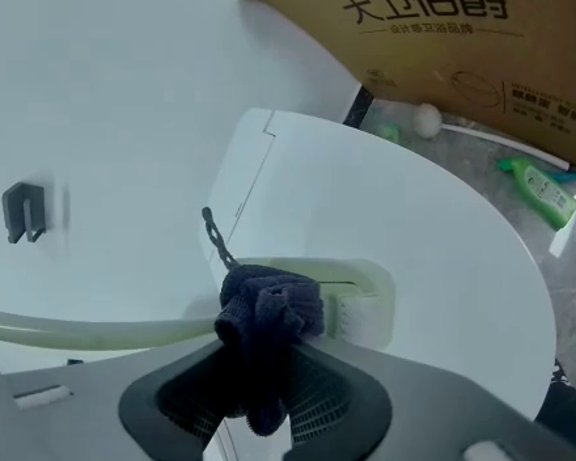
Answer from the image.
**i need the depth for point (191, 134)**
Close to 49.9 centimeters.

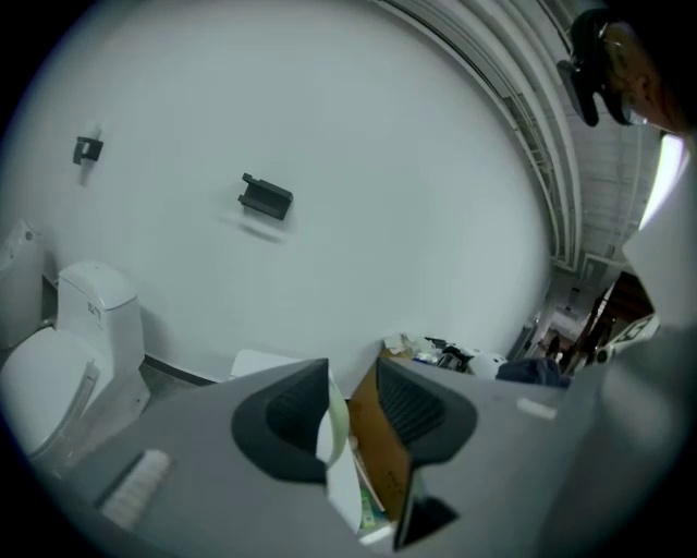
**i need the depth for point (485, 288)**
Close to 107.0 centimeters.

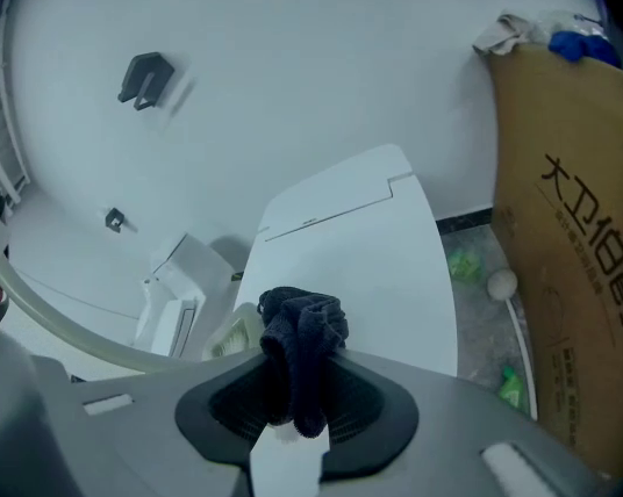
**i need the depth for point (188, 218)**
Close to 83.1 centimeters.

